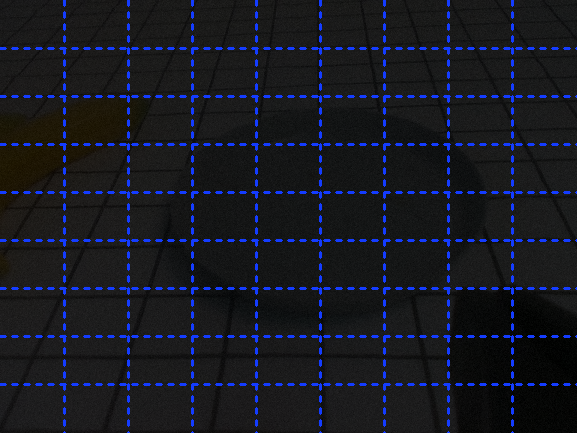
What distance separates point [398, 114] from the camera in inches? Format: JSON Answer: {"result_in": 16.9}
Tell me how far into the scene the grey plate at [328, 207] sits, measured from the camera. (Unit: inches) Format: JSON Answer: {"result_in": 13.6}
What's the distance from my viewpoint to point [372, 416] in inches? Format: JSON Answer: {"result_in": 9.5}
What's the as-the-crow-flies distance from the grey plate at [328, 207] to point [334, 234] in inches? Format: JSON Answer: {"result_in": 1.0}
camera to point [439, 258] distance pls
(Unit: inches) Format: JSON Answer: {"result_in": 12.0}
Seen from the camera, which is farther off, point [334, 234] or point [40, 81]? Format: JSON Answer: {"result": "point [40, 81]"}
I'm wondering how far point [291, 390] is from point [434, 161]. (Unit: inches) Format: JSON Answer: {"result_in": 7.5}
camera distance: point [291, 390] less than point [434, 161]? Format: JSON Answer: {"result": true}
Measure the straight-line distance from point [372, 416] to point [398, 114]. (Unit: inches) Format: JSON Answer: {"result_in": 10.3}
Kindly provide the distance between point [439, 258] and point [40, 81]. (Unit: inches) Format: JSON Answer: {"result_in": 15.9}
